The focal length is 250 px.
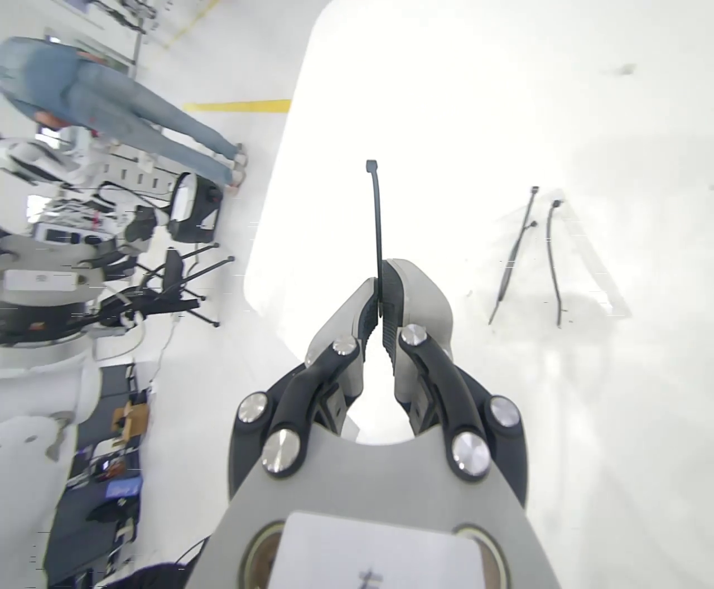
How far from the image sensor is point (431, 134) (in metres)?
0.28

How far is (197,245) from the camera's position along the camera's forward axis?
2.64 m

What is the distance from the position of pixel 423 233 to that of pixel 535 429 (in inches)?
7.86

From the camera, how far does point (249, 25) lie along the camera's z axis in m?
2.52

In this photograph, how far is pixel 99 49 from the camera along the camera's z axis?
13.927 ft

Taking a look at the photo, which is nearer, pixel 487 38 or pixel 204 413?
pixel 487 38

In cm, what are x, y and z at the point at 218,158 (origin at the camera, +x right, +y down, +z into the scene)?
(-156.4, -114.6, 243.6)

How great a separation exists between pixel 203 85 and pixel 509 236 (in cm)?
448.2

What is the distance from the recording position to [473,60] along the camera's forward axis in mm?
258

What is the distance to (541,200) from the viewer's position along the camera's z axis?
20.8 centimetres

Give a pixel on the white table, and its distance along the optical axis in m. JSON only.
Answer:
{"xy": [446, 85], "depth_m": 0.276}

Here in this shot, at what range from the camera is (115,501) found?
8.339 feet

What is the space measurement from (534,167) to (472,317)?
0.463 ft

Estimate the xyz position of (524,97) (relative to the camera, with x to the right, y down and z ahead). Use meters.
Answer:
(0.131, -0.160, 0.224)

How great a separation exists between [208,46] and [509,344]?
4.80m

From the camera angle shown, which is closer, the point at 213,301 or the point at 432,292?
the point at 432,292

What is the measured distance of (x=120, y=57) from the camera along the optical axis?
4486 mm
